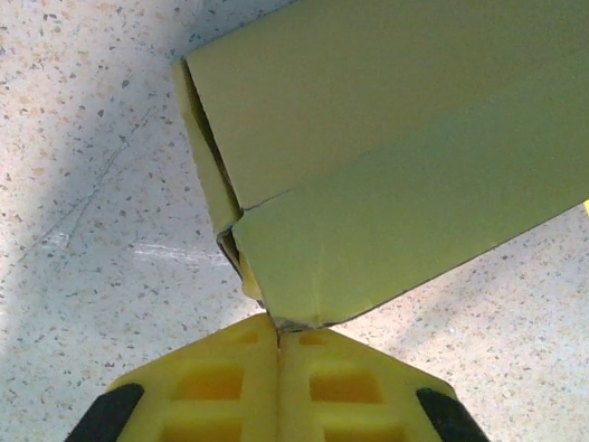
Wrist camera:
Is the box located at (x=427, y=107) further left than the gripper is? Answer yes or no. no
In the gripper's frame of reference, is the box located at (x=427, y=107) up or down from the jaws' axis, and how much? up: 4.2 cm
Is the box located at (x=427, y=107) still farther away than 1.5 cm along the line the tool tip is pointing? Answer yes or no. yes
